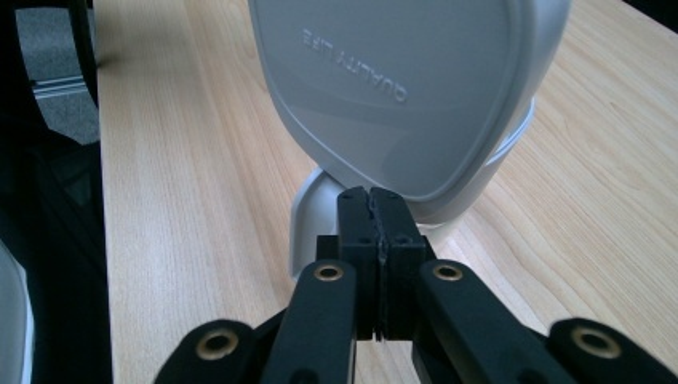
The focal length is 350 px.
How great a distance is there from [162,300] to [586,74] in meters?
0.413

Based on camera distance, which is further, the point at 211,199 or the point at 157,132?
the point at 157,132

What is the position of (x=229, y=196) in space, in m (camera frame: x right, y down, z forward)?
(-0.071, 0.002, 0.229)

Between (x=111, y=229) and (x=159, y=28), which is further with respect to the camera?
(x=159, y=28)

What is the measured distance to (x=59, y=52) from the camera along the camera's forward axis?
4.041 feet

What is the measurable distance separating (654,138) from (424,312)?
0.340 meters

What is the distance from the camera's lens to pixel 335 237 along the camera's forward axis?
9.7 centimetres

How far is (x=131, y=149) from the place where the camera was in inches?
9.64

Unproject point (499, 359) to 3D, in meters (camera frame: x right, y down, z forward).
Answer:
(0.023, 0.024, 0.050)

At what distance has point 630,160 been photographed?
274mm

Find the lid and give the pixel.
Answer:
(400, 82)

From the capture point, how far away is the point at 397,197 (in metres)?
0.096

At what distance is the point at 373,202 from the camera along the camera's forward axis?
9.7cm

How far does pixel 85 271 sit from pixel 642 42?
0.589 metres

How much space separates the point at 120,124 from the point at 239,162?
0.320ft

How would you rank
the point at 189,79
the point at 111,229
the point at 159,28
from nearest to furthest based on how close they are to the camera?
1. the point at 111,229
2. the point at 189,79
3. the point at 159,28

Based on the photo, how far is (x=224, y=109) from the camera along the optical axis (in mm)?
275

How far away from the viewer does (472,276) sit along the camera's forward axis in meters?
0.070
